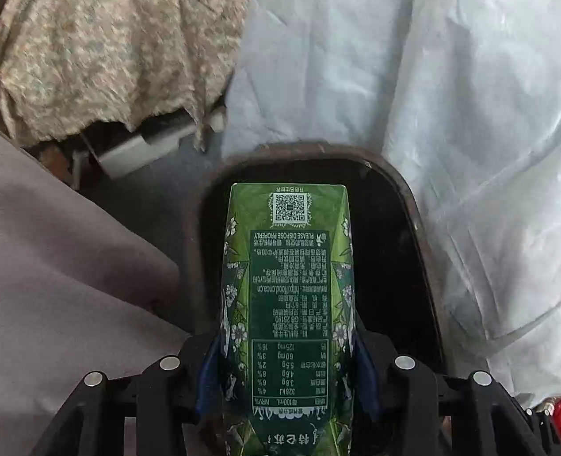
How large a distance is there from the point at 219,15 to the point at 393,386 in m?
0.703

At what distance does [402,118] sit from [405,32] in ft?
0.305

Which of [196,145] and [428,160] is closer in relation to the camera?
[428,160]

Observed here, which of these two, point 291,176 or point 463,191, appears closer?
point 463,191

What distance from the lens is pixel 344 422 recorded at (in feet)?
0.252

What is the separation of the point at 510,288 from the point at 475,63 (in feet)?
0.612

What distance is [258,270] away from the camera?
9.0cm

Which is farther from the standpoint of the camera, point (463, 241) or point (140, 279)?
point (140, 279)

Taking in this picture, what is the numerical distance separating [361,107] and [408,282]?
0.685 ft

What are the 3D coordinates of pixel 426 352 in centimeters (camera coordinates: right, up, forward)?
(13.9, -11.7, 21.2)

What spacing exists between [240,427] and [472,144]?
245 millimetres

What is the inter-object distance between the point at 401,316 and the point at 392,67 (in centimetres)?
26.9

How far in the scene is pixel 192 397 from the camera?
0.064m

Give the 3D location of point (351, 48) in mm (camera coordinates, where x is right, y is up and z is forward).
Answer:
(78, 205, 252)

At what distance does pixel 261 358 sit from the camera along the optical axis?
8.2 cm

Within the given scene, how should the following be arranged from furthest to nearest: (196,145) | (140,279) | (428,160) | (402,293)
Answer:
(196,145)
(140,279)
(402,293)
(428,160)

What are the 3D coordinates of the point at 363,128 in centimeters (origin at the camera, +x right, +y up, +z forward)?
(10.2, 12.5, 31.2)

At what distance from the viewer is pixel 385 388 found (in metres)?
0.066

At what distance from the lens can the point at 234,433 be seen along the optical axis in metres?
0.077

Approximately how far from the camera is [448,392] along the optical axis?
6.0 cm

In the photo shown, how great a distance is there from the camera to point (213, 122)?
2.665 ft

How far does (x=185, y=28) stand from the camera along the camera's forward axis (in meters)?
0.457

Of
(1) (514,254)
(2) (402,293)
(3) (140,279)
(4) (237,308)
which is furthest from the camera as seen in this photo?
(3) (140,279)
